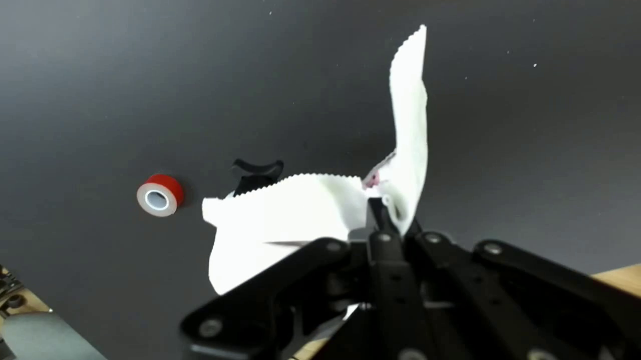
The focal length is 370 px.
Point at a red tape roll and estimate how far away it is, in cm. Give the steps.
Position in the image: (161, 194)
Opposite edges: (146, 211), (176, 180)
Apparent span = sqrt((176 - 146)^2 + (211 - 180)^2) = 43 px
Actual span: about 5.8 cm
Depth = focal length * actual span / apparent span = 370 * 5.8 / 43 = 49.9 cm
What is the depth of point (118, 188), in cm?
50.1
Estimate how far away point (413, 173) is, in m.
0.171
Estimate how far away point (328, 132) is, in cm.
43.7
